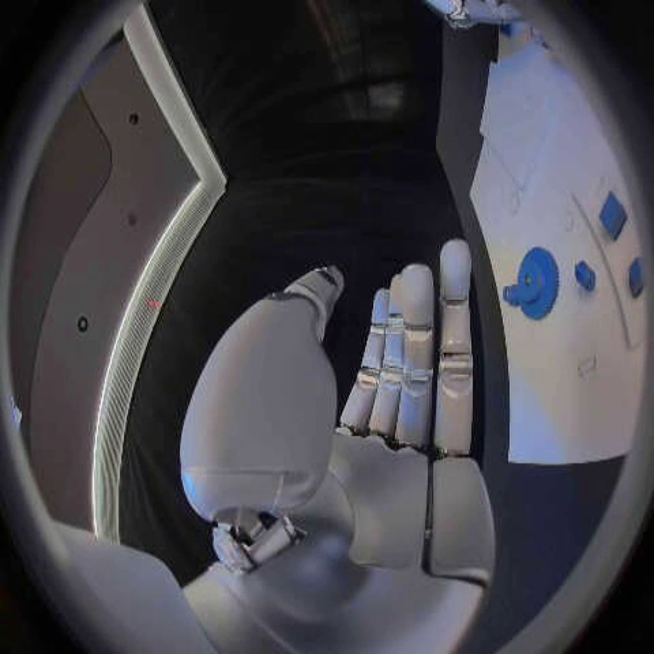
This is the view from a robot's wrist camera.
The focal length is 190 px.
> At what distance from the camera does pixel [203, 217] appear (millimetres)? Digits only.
1144
